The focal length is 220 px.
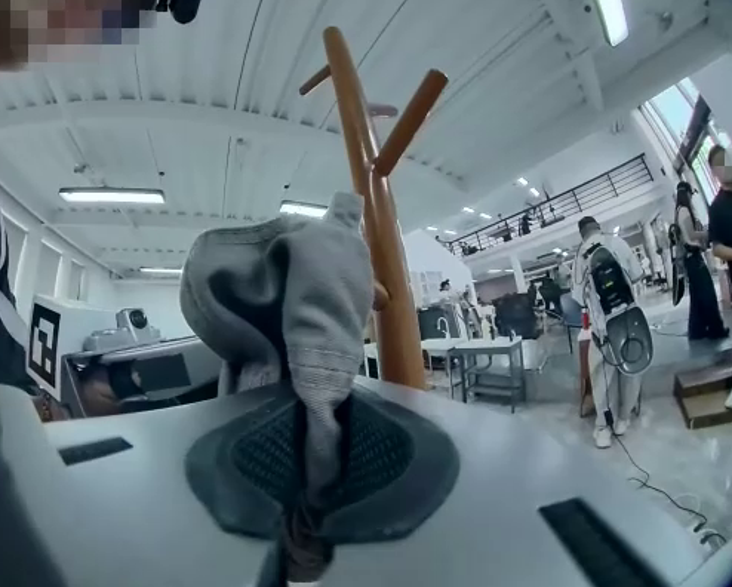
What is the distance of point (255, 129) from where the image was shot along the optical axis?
4.271ft

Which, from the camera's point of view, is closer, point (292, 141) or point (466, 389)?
point (292, 141)

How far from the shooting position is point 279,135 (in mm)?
1415

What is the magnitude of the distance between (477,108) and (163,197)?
3.10 m

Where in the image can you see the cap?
(291, 303)

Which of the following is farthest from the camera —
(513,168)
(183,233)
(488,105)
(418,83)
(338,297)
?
(183,233)

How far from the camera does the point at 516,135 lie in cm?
191.2

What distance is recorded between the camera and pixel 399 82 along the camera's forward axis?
123.6 centimetres

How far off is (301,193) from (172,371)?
2.84m

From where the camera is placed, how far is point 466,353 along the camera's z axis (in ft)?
8.87

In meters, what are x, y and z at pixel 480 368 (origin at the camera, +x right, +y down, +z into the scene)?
(1.487, 0.982, 2.770)

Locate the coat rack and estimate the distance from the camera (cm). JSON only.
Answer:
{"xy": [372, 184], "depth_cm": 16.9}

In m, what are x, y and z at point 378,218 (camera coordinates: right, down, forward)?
(0.011, -0.057, 0.166)

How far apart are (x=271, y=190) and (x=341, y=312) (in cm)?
278.3

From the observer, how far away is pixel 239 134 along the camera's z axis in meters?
1.29

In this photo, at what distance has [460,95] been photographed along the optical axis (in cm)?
139.9

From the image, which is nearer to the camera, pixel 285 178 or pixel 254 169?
pixel 254 169

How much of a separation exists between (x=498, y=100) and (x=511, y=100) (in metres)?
0.15

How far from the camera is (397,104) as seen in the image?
57.25 inches
